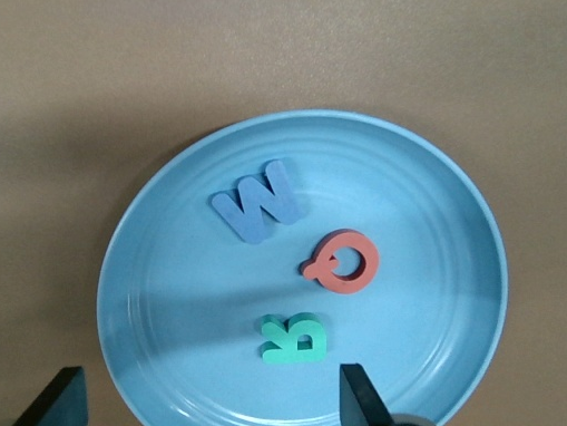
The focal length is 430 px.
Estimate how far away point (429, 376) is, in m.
0.233
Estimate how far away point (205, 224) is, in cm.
21.2
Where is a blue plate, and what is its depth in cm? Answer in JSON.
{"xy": [186, 290], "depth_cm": 22.1}
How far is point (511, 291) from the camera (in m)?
0.234
